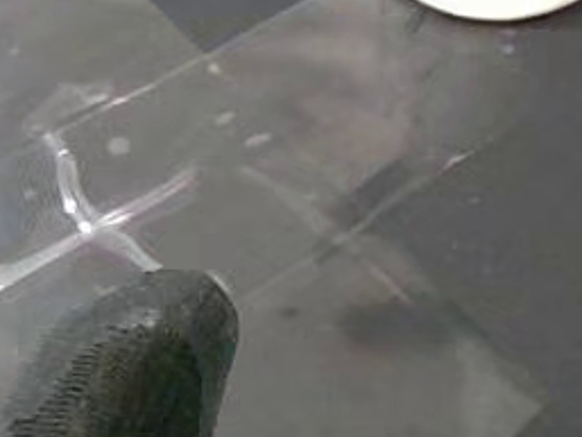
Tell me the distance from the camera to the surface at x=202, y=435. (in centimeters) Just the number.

9.2

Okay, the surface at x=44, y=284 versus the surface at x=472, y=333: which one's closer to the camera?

surface at x=472, y=333

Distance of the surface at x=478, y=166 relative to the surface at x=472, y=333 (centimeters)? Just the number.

4.5

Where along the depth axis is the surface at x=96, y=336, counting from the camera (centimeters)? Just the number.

8.3

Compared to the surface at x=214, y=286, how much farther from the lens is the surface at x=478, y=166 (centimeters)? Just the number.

11.2

